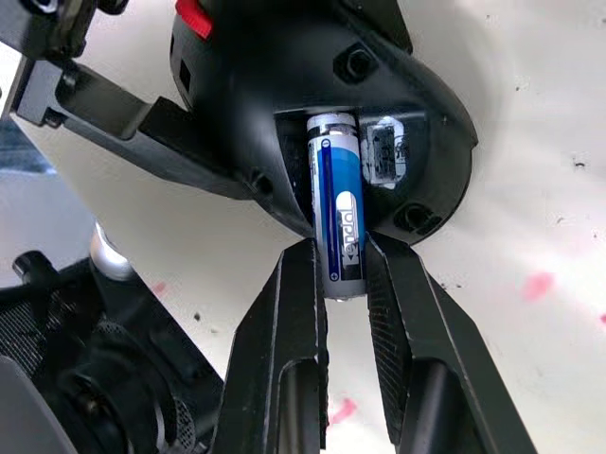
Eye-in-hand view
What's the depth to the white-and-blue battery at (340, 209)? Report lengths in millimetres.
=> about 96 millimetres
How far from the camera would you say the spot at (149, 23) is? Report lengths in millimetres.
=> about 155 millimetres
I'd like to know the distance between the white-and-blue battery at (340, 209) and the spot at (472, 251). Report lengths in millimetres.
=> about 49 millimetres
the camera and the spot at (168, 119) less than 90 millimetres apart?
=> no
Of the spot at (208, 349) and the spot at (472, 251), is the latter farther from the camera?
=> no
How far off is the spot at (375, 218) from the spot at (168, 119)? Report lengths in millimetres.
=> about 68 millimetres
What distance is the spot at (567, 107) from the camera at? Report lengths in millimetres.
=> about 100 millimetres
